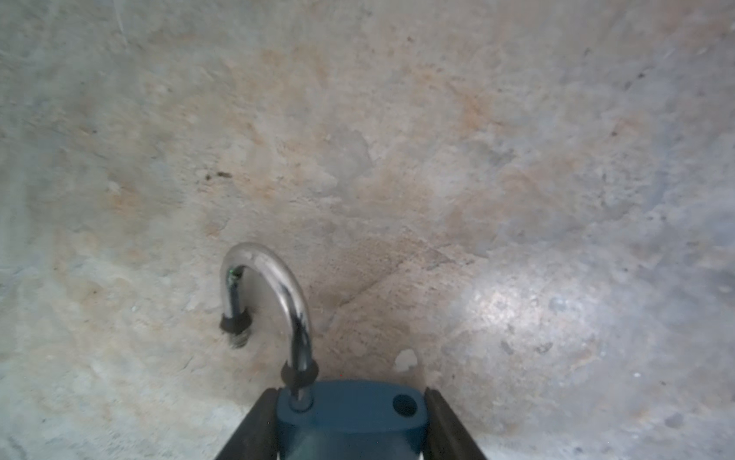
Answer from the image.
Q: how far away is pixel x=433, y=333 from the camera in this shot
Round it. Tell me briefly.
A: The scene depth at pixel x=433, y=333 is 10 centimeters.
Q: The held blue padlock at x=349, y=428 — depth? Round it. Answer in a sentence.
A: The held blue padlock at x=349, y=428 appears at a camera distance of 8 centimeters.
